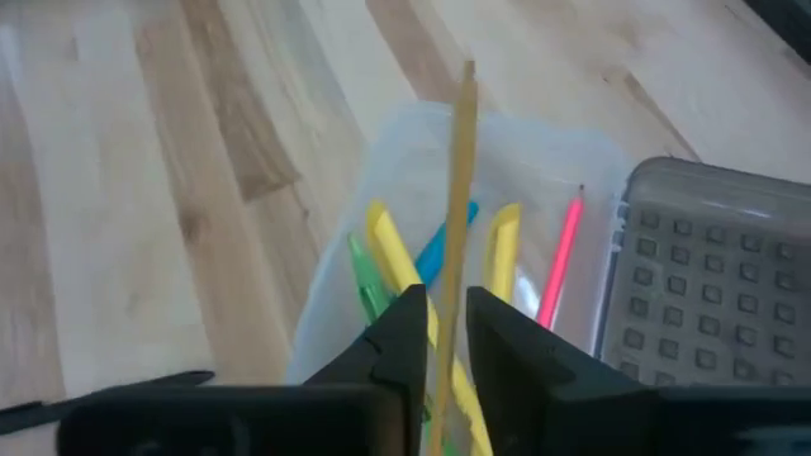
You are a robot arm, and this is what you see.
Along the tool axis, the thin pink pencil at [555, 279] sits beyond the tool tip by 10 cm.
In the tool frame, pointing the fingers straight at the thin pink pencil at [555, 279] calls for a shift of 7 cm right and 4 cm down.
